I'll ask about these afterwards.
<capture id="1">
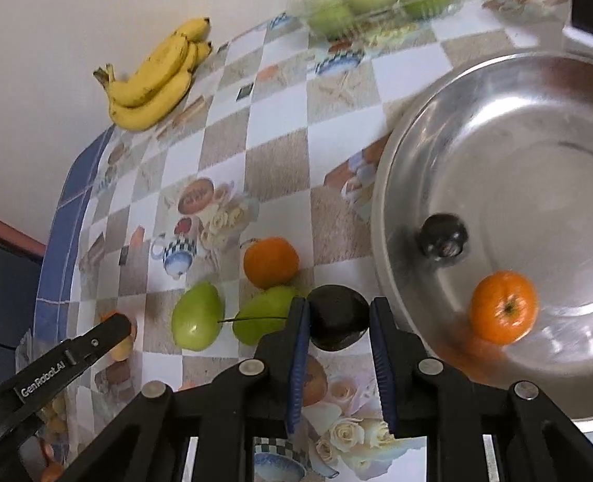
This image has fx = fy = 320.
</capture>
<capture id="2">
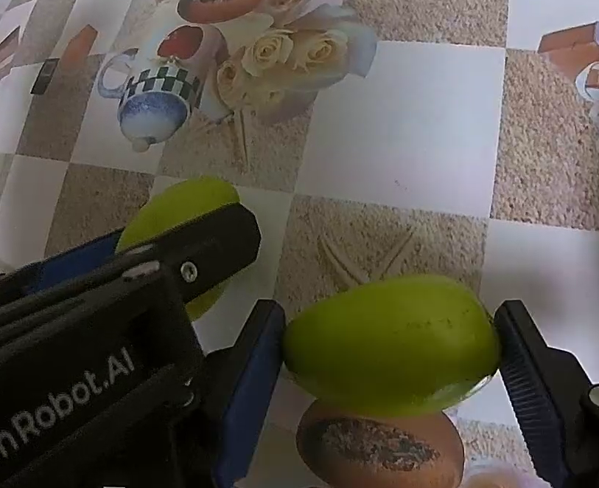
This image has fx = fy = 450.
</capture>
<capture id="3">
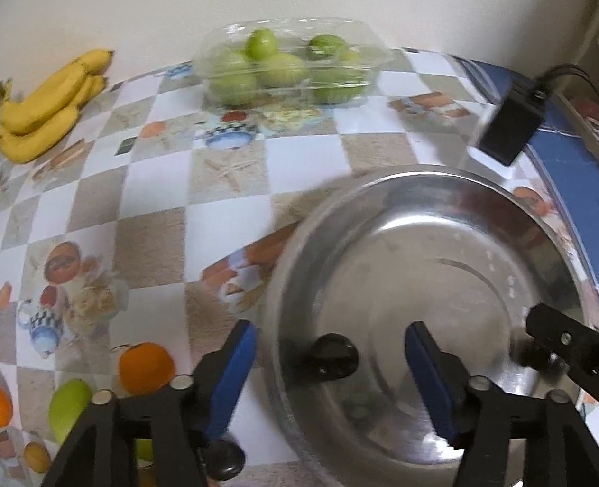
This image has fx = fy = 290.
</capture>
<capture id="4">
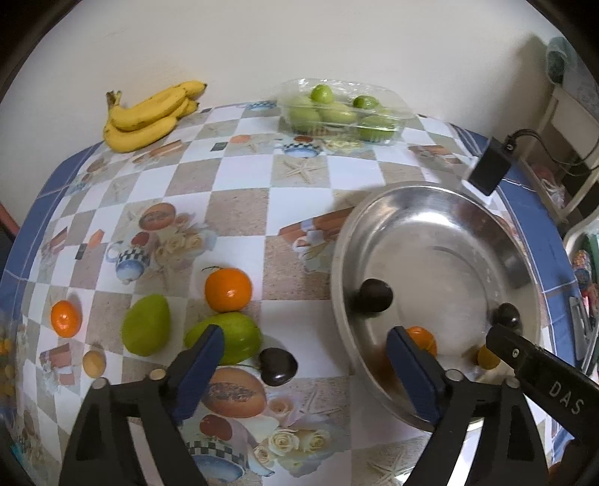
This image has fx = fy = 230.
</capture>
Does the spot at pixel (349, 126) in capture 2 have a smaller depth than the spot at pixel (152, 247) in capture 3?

yes

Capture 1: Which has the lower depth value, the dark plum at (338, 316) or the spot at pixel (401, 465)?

the dark plum at (338, 316)

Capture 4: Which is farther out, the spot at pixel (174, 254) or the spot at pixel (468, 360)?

the spot at pixel (174, 254)

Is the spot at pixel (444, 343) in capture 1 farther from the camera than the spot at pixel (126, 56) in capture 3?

no

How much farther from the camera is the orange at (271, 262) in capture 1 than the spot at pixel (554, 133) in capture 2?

8 centimetres

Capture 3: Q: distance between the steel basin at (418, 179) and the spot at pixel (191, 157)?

19 centimetres

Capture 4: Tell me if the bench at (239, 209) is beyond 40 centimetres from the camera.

no

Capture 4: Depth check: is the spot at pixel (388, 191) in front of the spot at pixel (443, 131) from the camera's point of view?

yes

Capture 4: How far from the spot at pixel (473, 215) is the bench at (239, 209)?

26 centimetres

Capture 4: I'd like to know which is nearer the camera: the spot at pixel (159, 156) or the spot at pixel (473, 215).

the spot at pixel (473, 215)

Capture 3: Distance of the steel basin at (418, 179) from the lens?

19 centimetres

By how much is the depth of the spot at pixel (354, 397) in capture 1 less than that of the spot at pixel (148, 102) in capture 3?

11 centimetres

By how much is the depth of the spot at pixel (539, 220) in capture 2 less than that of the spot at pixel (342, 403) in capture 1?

6 centimetres

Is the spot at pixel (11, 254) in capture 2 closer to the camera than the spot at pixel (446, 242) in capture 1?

no

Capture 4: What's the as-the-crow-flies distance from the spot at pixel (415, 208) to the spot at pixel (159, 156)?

36 centimetres

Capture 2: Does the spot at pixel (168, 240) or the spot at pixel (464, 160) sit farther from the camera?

the spot at pixel (464, 160)

